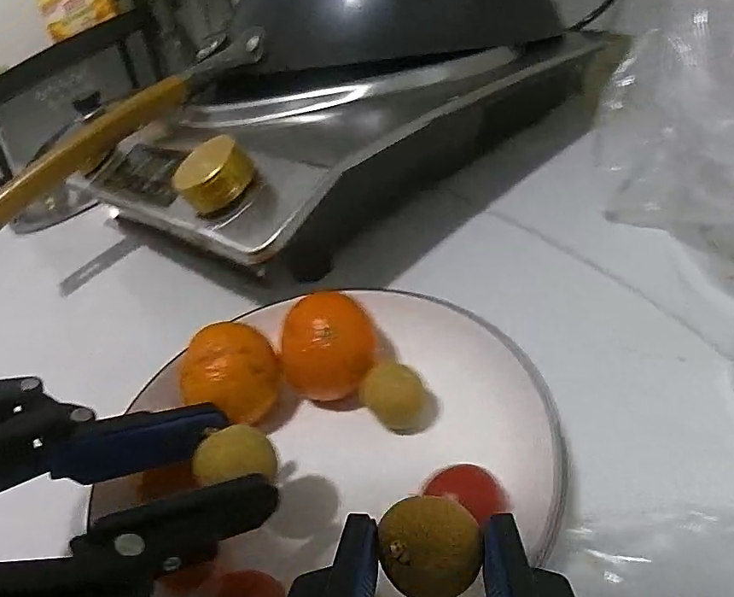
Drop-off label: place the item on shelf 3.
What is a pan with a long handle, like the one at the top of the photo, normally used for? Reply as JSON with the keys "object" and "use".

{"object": "pan", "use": "cooking food"}

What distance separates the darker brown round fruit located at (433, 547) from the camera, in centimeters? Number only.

10.1

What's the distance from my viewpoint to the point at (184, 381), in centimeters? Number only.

20.2

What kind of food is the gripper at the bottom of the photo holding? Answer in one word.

Fruit

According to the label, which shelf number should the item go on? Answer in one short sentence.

The item should go on shelf 3.

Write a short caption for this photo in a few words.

Robot grippers working over a plate

